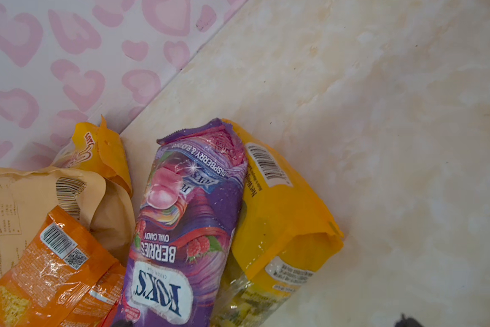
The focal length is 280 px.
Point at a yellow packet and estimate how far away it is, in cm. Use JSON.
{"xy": [280, 218], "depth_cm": 18.1}
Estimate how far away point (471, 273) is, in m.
0.179
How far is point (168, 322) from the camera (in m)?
0.199
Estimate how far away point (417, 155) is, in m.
0.221
